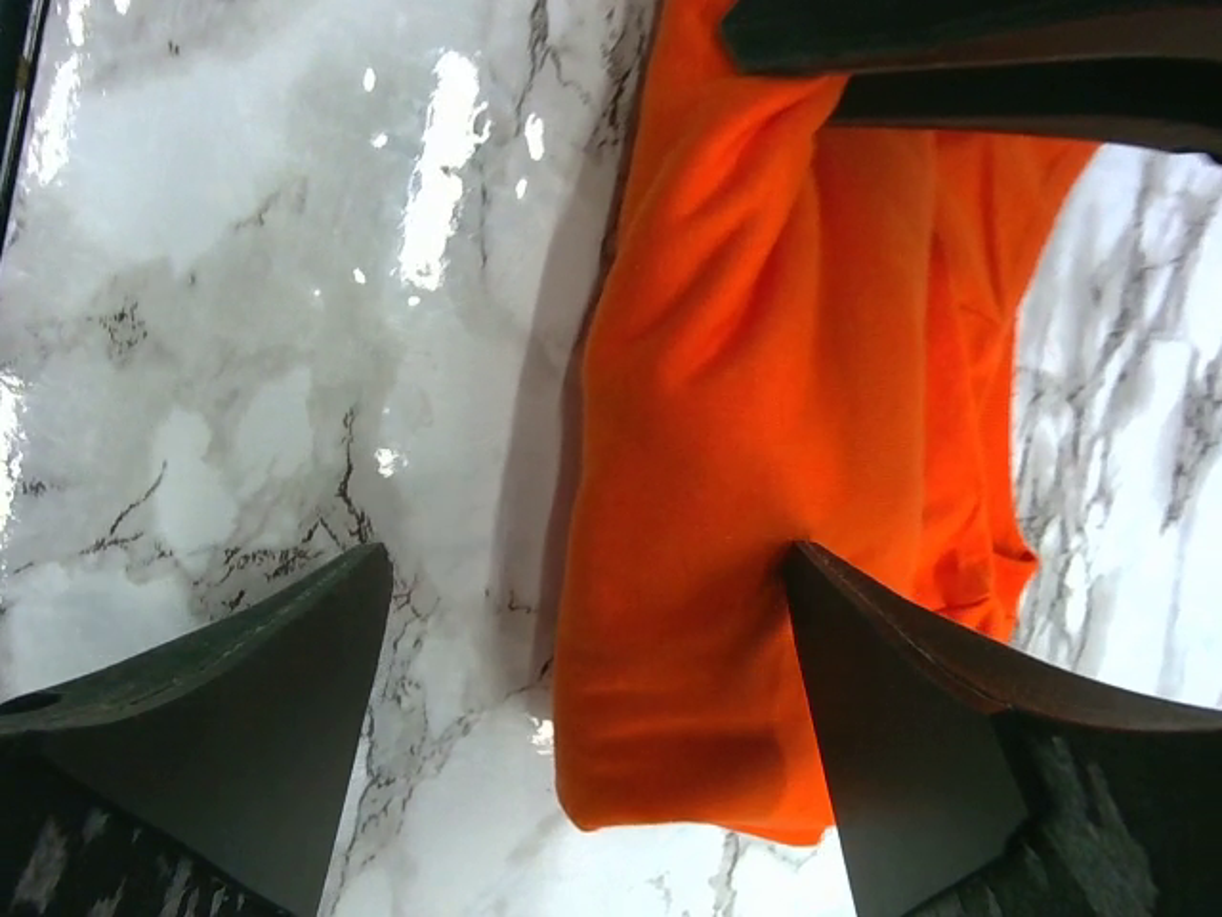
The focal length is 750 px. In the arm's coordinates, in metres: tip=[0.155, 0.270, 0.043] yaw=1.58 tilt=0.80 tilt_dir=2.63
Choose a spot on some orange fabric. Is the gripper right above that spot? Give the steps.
Orange fabric: at (799, 348)
Going straight down, the gripper lands at: (585, 561)
Gap right in the picture: about 0.040 m
Gap up in the picture: about 0.041 m
Picture right, in the arm's axes = (cos(yaw), sin(yaw)) = (cos(1.58), sin(1.58)) = (-0.009, 1.000)
Picture up, in the arm's axes = (-sin(yaw), cos(yaw)) = (-1.000, -0.009)
Move = gap right * picture right + gap up * picture up = 0.040 * (-0.009, 1.000) + 0.041 * (-1.000, -0.009) = (-0.041, 0.040) m
Goal = tip + move = (0.155, 0.270) + (-0.041, 0.040) = (0.114, 0.310) m
Distance to move = sqrt((-0.041)^2 + 0.040^2) = 0.057 m
Lined up (within 0.02 m)? 0.057 >= 0.02, so no
